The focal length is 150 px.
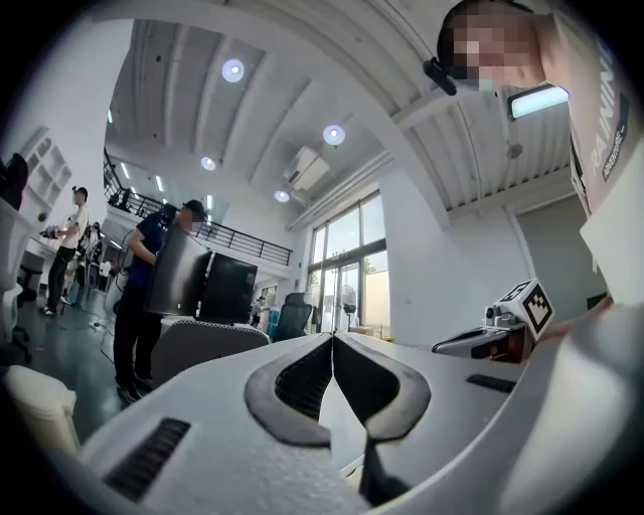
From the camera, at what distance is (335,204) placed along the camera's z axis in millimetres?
5097

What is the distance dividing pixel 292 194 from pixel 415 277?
5001 millimetres

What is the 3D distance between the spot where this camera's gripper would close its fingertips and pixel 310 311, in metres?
1.611

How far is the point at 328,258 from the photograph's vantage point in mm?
5052

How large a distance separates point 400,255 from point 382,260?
0.655 metres

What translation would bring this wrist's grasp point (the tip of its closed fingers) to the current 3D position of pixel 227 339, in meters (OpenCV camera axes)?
(-0.294, 0.183, 0.251)

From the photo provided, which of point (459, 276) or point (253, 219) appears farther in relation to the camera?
point (253, 219)

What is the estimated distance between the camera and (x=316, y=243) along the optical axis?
5.924 m

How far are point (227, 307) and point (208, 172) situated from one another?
6881 millimetres

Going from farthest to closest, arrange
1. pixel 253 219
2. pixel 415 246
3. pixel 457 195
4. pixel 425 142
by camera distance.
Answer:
pixel 253 219 > pixel 415 246 > pixel 457 195 > pixel 425 142

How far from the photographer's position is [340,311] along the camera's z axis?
3.929 m

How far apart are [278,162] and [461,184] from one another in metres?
5.630

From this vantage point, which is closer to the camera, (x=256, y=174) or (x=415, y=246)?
(x=415, y=246)

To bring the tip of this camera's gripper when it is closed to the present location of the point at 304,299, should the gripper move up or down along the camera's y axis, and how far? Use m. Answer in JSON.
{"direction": "down", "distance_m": 0.431}

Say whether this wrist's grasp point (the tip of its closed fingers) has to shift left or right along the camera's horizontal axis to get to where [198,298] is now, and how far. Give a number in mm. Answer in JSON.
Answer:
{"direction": "left", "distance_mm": 842}

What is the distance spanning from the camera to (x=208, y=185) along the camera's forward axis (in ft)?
15.969

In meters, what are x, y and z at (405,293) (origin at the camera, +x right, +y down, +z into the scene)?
(1.387, 0.644, 2.524)

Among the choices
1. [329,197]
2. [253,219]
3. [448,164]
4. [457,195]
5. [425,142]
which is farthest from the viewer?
[253,219]

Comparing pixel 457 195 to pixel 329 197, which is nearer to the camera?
pixel 457 195

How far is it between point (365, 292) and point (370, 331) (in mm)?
995

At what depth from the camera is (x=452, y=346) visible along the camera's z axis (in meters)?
0.143

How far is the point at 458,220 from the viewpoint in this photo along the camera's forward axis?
2.102 meters

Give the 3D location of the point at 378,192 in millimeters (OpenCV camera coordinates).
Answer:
(1515, -1920, 4181)

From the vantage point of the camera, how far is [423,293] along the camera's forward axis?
2276mm

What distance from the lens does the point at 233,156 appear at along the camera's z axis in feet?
15.473

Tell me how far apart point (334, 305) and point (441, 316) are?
273.1 centimetres

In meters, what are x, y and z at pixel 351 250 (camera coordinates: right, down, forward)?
(0.685, -0.182, 4.275)
